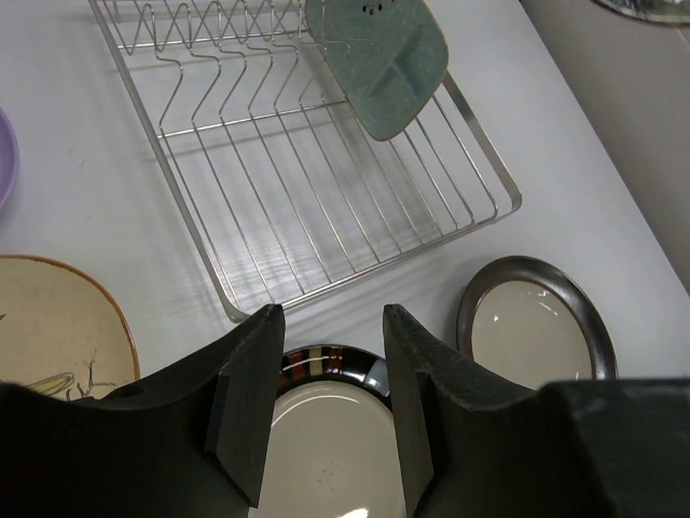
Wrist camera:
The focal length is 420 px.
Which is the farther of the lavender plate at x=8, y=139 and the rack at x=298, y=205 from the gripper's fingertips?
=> the lavender plate
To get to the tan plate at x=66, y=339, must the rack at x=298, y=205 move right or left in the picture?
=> left
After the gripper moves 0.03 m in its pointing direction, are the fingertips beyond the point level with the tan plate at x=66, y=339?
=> nope
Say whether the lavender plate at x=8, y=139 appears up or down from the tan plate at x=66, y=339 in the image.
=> up
